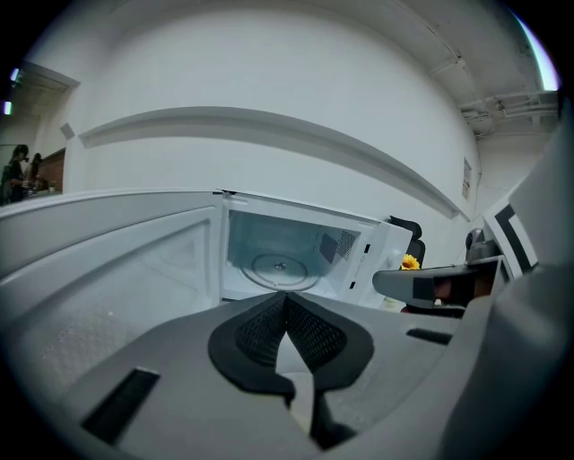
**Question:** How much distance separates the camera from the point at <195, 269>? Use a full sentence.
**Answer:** The camera sees the point at <195, 269> at a depth of 17.4 cm.

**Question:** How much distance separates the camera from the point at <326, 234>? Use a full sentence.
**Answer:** The camera sees the point at <326, 234> at a depth of 44.8 cm.

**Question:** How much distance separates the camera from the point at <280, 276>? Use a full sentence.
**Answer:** The camera sees the point at <280, 276> at a depth of 37.0 cm.

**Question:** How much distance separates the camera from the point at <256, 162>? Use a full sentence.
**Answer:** The camera sees the point at <256, 162> at a depth of 86.1 cm.

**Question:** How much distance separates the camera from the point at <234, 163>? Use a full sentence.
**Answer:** The camera sees the point at <234, 163> at a depth of 84.5 cm.

